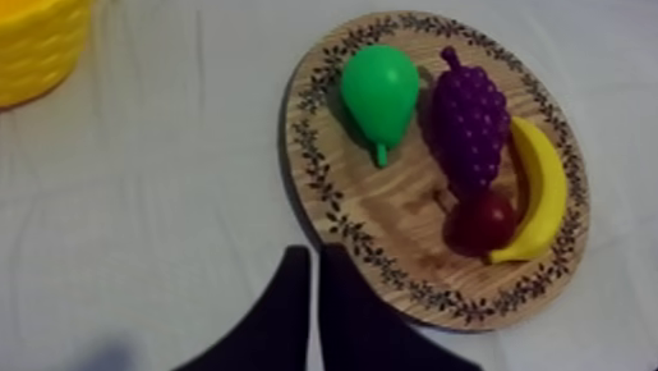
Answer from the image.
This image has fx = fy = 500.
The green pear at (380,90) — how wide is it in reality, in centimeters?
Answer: 6.5 centimeters
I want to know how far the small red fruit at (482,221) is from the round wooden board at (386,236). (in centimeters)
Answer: About 8.1 centimeters.
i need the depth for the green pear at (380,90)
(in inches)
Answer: The green pear at (380,90) sits about 15.8 inches away.
